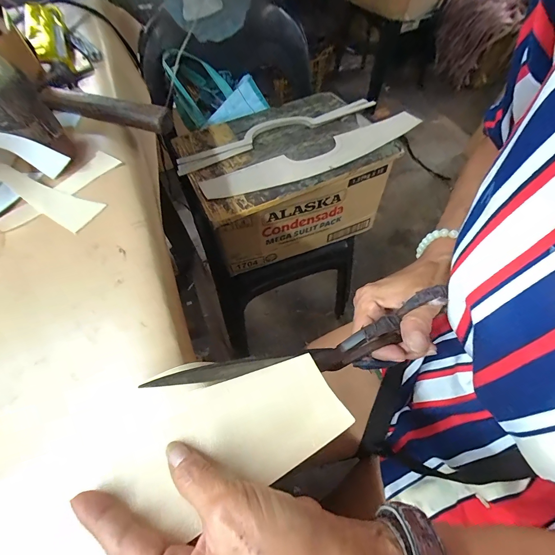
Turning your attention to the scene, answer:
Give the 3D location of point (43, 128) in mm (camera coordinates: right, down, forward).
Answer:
(-235, -149, 310)

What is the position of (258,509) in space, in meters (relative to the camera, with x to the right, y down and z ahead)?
(-0.009, 0.107, 0.142)

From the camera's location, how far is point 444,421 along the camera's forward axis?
288 mm

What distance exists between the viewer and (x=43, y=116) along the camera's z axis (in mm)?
304

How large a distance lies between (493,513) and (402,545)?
19.7 centimetres

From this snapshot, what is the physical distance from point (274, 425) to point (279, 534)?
6.5 cm

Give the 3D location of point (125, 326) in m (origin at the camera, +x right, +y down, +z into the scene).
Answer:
(-0.130, 0.042, 0.264)

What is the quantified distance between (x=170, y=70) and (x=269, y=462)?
71.3 centimetres

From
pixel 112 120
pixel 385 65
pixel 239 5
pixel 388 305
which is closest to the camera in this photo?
pixel 388 305

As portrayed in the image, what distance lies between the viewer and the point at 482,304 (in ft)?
0.632

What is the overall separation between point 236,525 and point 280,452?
5.5 centimetres

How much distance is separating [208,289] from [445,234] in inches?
39.27

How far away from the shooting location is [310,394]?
0.209m

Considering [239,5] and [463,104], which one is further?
[463,104]

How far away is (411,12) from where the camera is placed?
132.0 cm

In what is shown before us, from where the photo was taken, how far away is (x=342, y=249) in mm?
739

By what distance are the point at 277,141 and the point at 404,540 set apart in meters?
0.612

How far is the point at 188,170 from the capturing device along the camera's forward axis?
567mm

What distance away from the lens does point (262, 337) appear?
3.574ft

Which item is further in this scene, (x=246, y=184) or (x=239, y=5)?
(x=239, y=5)

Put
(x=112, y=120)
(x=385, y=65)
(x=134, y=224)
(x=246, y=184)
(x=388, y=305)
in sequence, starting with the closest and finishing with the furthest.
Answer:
(x=388, y=305)
(x=134, y=224)
(x=112, y=120)
(x=246, y=184)
(x=385, y=65)

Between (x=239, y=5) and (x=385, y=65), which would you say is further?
(x=385, y=65)

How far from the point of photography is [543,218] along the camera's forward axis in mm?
163
